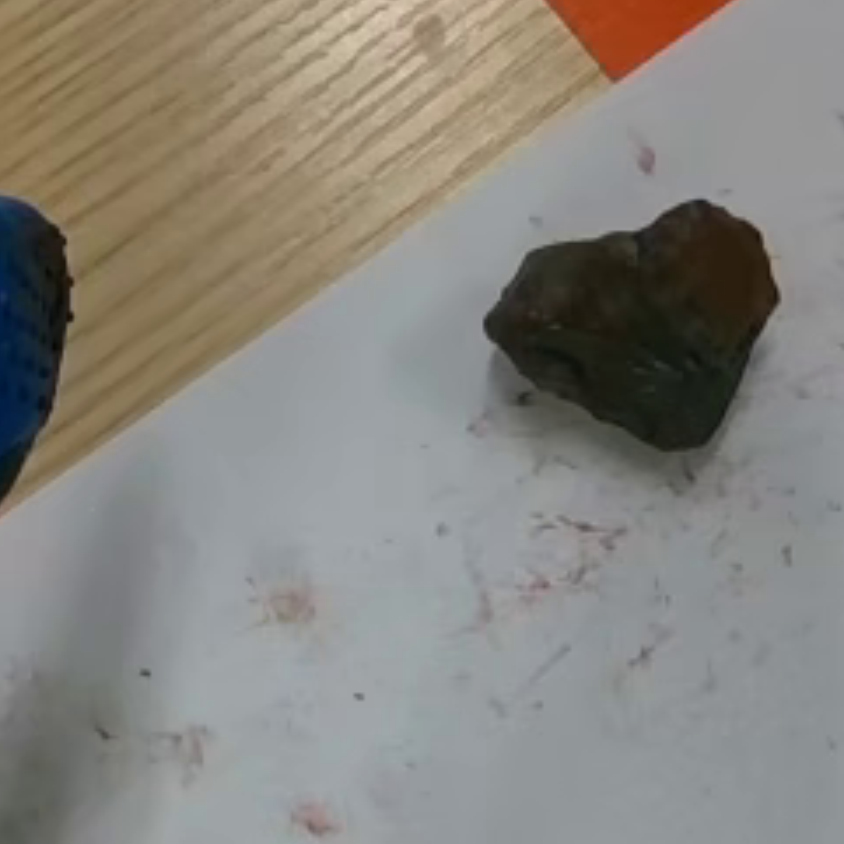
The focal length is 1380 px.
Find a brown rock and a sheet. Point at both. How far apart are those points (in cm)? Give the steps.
Brown rock: pixel (639, 323), depth ≈ 13.0 cm
Sheet: pixel (838, 796), depth ≈ 13.7 cm
Gap across the image ≈ 5.2 cm
Depth gap = 13.7 − 13.0 = 0.7 cm
Distance = √(gap across the image² + depth gap²) = √(5.2² + 0.7²) = 5.2 cm
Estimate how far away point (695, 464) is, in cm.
14.5
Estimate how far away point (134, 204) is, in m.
0.15
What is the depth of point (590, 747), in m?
0.14
